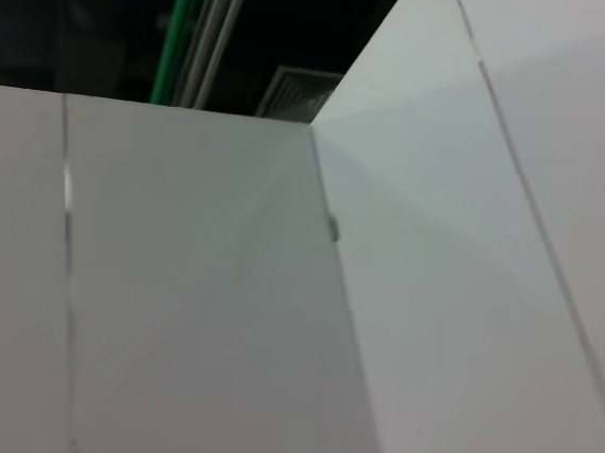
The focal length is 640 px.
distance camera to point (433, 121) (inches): 32.0
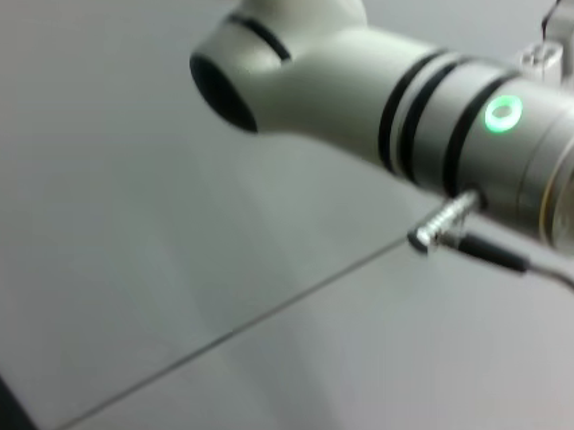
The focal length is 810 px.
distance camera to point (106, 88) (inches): 19.3
